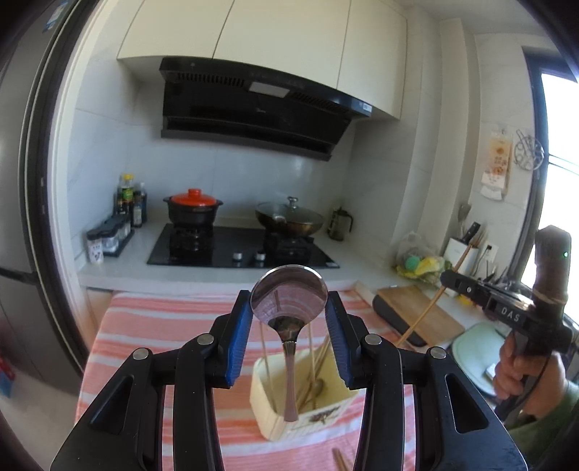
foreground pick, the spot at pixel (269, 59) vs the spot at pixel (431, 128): the spot at pixel (269, 59)
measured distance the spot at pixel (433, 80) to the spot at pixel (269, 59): 832 mm
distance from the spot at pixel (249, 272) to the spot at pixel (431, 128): 1067 mm
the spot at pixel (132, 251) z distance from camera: 693 mm
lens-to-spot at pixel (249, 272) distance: 751 mm
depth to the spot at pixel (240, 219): 1206 mm
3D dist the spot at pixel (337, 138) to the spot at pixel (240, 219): 679 mm
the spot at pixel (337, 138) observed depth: 1060 mm
